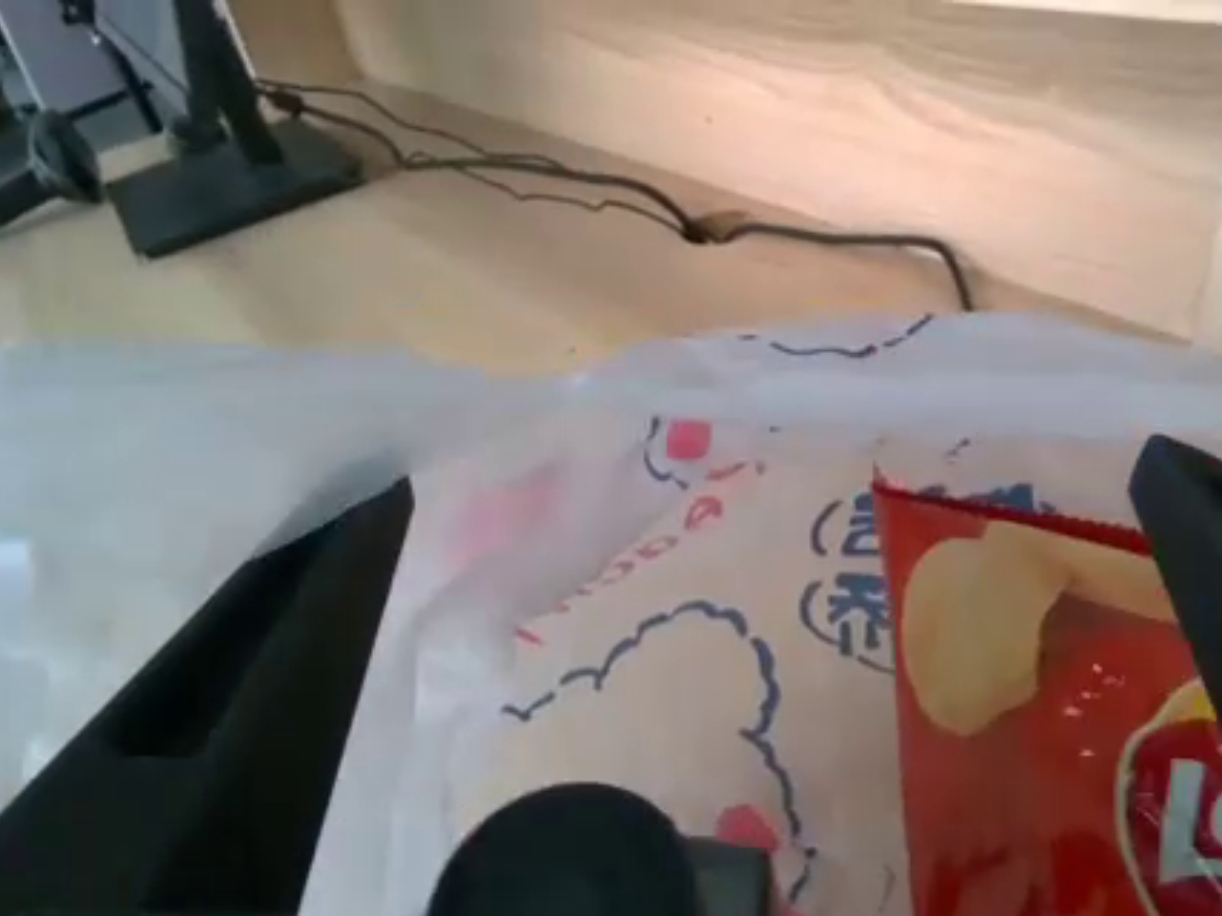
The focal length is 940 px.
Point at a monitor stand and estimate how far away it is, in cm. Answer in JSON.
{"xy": [201, 196], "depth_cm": 70.3}
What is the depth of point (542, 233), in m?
0.601
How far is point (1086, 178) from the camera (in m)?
0.386
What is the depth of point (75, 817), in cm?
6.9
